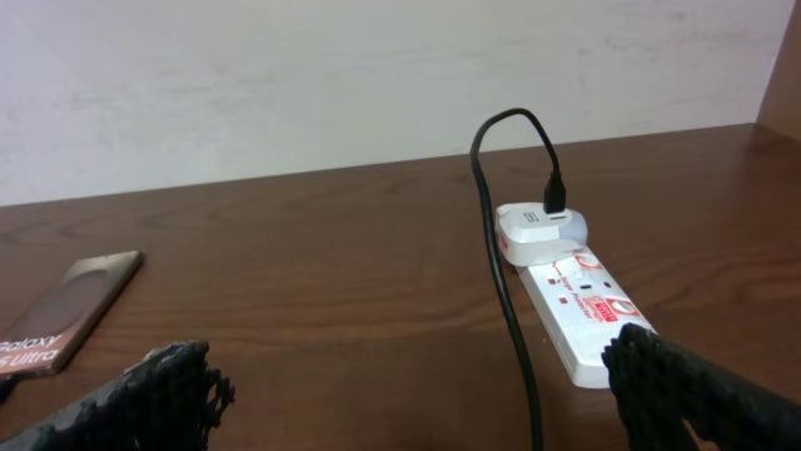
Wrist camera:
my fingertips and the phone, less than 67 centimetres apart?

Yes

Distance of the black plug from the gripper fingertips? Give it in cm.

27.7 centimetres

